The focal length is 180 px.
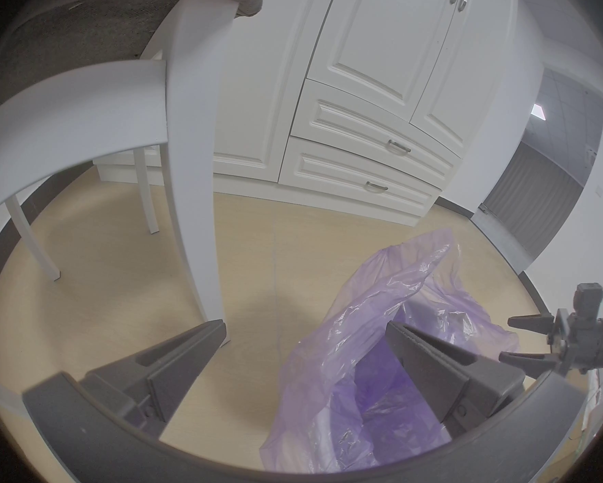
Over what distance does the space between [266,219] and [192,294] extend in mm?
343

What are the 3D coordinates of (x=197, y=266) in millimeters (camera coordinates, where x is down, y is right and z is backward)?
(20, -83, -129)

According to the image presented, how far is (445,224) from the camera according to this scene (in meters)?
1.161

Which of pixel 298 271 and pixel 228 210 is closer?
pixel 298 271

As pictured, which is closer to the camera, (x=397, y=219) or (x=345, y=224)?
(x=345, y=224)

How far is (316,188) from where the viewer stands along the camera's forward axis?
670mm

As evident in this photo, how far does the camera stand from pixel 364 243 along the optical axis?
0.655m

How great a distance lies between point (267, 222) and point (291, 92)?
0.415m

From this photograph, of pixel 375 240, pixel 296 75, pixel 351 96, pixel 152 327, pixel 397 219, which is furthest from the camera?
pixel 397 219

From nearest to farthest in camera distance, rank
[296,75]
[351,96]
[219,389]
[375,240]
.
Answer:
[219,389]
[296,75]
[351,96]
[375,240]

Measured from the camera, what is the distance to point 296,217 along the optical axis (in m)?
0.661

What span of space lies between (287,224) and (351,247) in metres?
0.241

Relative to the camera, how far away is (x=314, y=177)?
634mm

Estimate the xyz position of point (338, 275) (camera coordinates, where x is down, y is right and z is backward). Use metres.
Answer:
(0.100, 0.108, -0.507)

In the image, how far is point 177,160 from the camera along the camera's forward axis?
0.240 ft

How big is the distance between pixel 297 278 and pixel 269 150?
0.416 metres

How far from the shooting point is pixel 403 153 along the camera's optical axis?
22.80 inches

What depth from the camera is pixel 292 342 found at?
339mm

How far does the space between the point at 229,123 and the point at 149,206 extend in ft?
1.095

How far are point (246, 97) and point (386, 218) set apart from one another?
78.6 centimetres

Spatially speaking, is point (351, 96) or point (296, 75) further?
point (351, 96)

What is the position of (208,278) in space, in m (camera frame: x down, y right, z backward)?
(0.033, -0.084, -0.147)

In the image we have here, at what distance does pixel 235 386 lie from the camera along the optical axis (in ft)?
0.815
